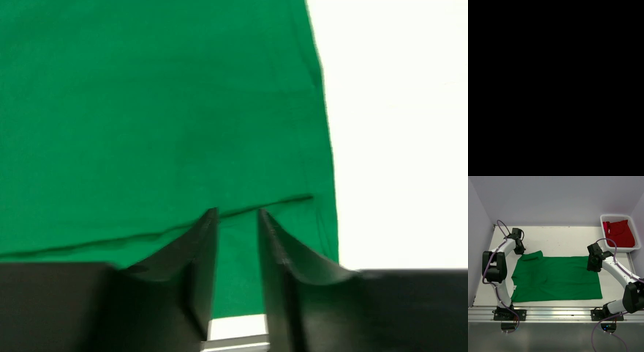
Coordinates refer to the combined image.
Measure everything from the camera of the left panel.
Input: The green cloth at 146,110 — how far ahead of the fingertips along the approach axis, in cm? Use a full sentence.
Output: To be level with the green cloth at 146,110, the gripper must still advance 8.8 centimetres.
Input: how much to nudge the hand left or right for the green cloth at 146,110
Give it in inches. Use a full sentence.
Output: Laterally, the green cloth at 146,110 lies away from the gripper tips by 2.6 inches to the left.
